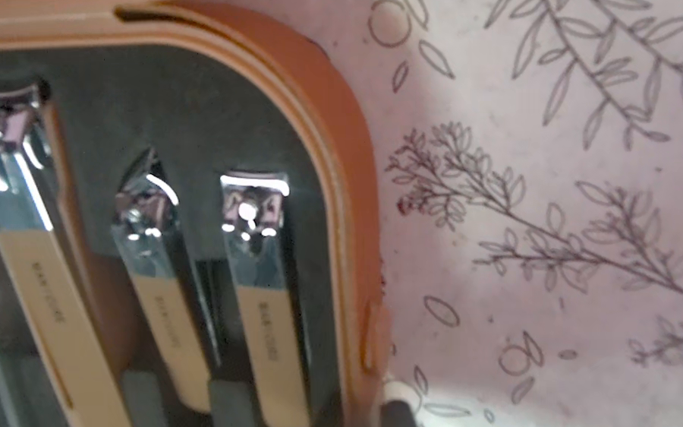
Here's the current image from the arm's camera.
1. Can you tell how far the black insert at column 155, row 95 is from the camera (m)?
0.084m.
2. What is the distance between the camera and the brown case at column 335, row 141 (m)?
0.079m.
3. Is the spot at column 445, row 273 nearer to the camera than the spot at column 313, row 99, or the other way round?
The spot at column 313, row 99.
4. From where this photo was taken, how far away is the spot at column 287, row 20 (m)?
0.087m.
